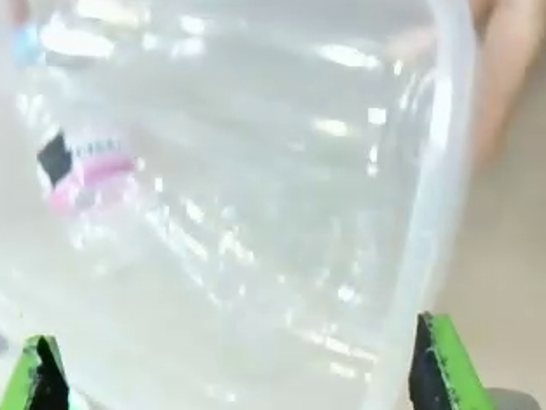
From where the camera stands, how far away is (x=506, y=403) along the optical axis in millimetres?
115

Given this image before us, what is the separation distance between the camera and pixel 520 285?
1.166 feet

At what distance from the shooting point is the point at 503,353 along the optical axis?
367 mm

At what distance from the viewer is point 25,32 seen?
0.361 meters

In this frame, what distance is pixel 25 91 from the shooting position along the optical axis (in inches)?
14.68

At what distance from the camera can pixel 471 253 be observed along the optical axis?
371 mm

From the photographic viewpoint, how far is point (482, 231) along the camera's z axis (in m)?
0.366

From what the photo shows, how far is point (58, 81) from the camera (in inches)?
14.71
